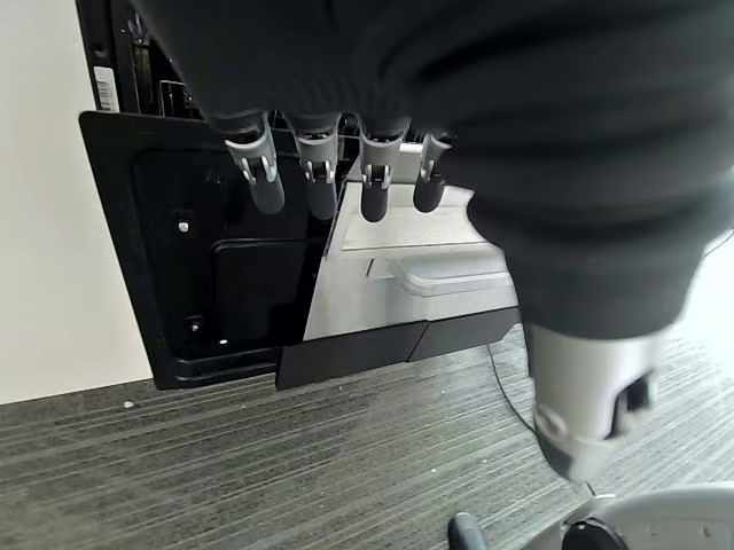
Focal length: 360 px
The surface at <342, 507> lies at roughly 64 cm from the camera.
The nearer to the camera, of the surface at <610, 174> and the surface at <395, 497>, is the surface at <610, 174>.
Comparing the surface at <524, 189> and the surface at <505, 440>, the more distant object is the surface at <505, 440>.
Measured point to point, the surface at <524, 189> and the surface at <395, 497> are 74 cm apart.
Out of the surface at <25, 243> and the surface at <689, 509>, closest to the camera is the surface at <689, 509>.
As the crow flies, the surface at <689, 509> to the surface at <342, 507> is 50 cm.
